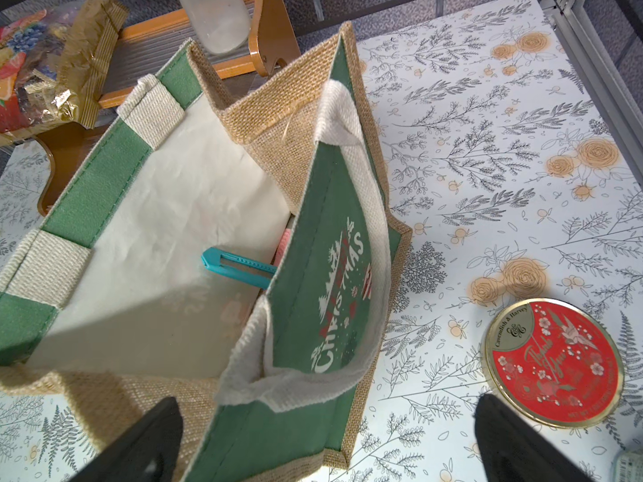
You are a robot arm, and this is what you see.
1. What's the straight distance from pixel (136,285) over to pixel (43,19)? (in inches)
Approx. 16.0 inches
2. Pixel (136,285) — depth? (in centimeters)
Approx. 23.8 centimeters
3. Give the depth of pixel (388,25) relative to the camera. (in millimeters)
Approx. 555 millimeters
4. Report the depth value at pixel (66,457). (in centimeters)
Approx. 36.9 centimeters
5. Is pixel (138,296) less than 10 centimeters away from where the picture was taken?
No
